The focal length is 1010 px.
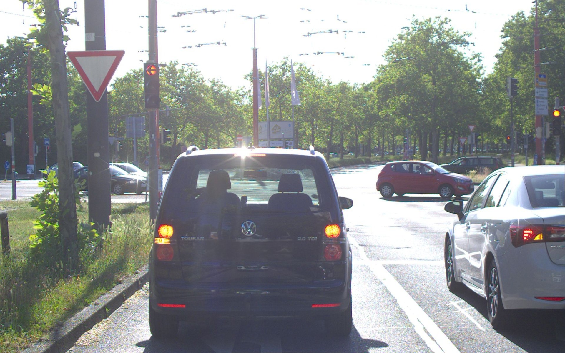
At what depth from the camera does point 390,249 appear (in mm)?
17248

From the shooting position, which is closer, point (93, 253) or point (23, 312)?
point (23, 312)

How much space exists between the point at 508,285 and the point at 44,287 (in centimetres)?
433

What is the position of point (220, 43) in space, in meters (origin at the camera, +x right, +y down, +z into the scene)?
(-1.97, -4.18, 32.76)

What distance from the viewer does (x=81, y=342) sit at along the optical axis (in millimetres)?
8167

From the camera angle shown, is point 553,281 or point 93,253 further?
point 93,253

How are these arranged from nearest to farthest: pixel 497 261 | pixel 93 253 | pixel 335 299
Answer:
pixel 335 299, pixel 497 261, pixel 93 253

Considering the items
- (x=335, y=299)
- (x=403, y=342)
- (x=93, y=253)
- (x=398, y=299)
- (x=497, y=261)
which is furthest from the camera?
(x=93, y=253)

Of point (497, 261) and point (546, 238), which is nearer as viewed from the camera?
point (546, 238)

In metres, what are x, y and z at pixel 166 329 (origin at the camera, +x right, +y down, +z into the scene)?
(-0.92, 1.25, 8.12)

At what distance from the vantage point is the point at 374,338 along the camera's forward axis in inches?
343

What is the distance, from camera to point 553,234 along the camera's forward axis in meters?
8.25

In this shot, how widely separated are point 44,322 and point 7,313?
1.56 ft

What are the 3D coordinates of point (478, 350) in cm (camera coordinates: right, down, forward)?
(160, 143, 817)

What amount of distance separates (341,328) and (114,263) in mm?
5302

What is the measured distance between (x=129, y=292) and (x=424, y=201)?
1083 inches

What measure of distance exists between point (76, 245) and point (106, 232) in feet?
4.75

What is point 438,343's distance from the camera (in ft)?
27.6

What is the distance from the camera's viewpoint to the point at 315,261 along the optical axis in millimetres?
8026

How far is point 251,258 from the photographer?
315 inches

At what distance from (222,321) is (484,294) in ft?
9.90

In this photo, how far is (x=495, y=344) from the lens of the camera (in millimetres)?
8452

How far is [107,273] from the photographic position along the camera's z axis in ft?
39.7
